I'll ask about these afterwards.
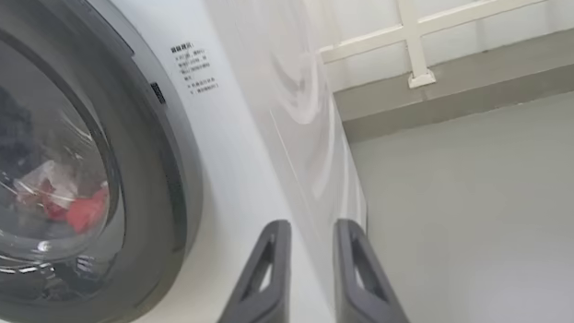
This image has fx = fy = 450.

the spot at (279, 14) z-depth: 0.581 m
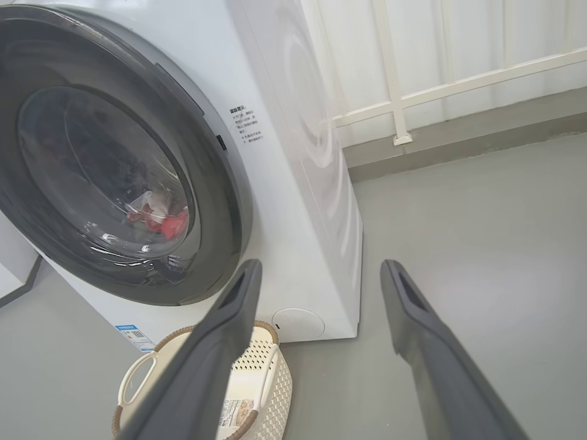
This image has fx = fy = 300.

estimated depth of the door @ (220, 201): 0.433 m
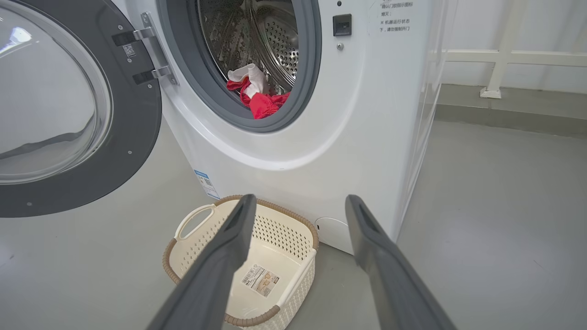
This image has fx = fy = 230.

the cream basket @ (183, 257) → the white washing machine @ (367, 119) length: 0.464 m
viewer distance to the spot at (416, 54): 0.224 m
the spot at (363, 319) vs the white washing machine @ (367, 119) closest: the white washing machine @ (367, 119)
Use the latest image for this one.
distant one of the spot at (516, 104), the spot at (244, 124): the spot at (516, 104)
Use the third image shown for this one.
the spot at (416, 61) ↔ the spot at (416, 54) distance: 0.005 m
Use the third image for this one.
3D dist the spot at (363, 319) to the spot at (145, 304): 0.502 m
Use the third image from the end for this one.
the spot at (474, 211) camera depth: 0.868 m
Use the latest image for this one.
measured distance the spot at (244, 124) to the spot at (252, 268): 0.346 m
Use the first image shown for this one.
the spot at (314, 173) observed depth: 0.591 m
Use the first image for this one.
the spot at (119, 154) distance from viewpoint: 0.440 m
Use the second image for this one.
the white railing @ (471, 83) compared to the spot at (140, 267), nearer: the spot at (140, 267)
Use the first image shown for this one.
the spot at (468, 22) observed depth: 1.249 m
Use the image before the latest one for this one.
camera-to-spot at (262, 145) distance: 0.410 m
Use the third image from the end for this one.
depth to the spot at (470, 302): 0.680 m
